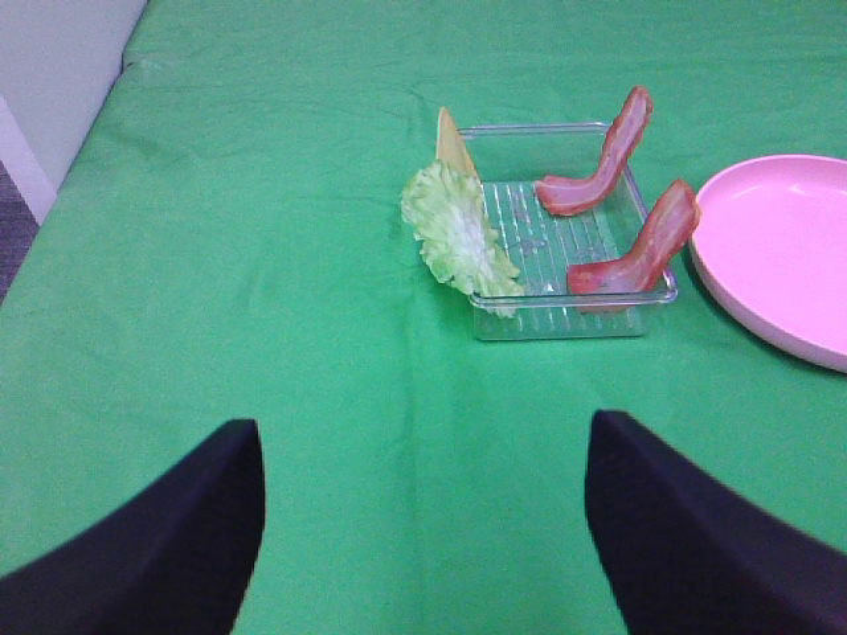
the lettuce approach depth from the fingertips:
0.305 m
required lateral move for the lettuce:
right
